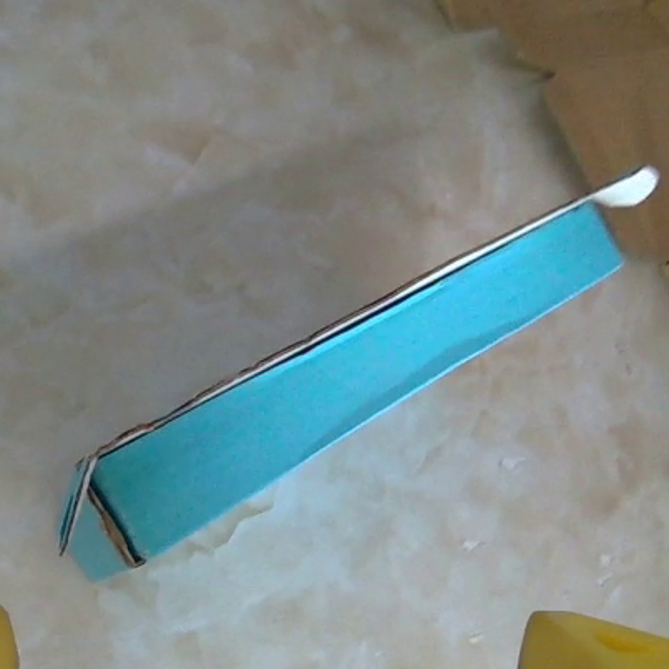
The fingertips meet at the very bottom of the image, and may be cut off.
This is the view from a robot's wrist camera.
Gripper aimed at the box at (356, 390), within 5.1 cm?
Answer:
Yes
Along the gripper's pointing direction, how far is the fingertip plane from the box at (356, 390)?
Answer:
0.093 m in the pointing direction.
